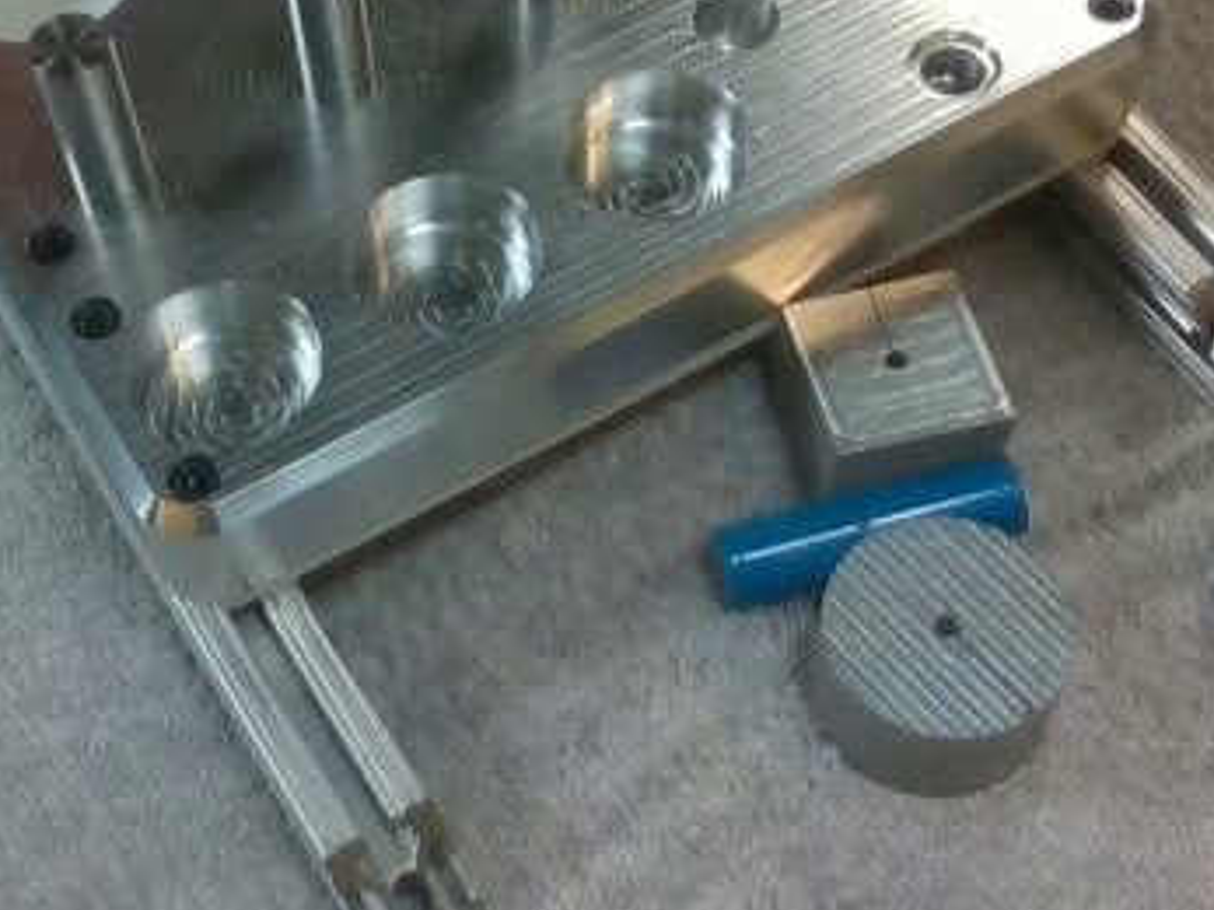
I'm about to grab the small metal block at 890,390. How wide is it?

about 4.6 centimeters

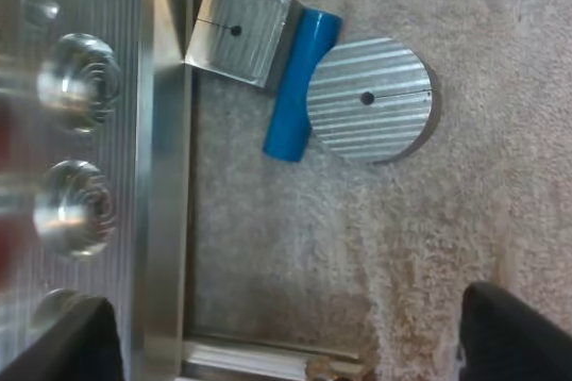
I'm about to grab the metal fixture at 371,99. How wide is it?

about 5.0 centimeters

